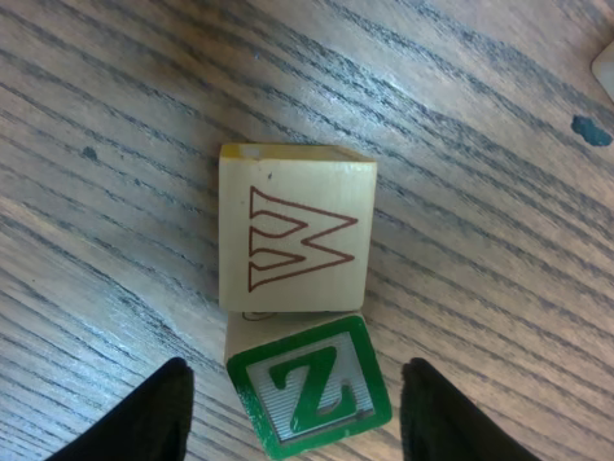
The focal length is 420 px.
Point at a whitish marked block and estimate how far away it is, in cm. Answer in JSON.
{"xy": [297, 189], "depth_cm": 7.7}
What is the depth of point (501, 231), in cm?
11.6
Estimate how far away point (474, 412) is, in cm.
7.0
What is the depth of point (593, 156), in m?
0.113
